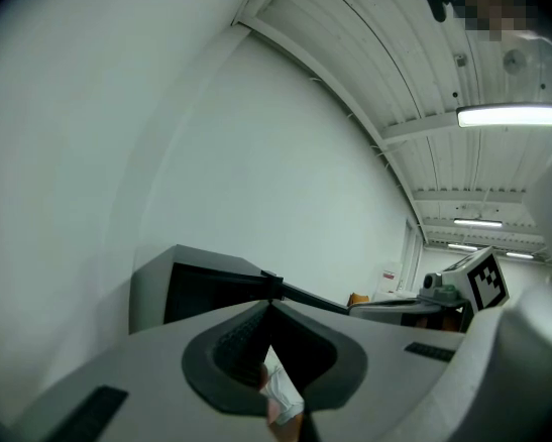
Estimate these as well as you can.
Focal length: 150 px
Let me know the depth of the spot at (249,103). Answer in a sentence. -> I'd say 84.4 centimetres.
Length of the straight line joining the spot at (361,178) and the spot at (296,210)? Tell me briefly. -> Just about 105.6 centimetres.
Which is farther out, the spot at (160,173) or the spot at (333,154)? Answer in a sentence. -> That's the spot at (333,154).
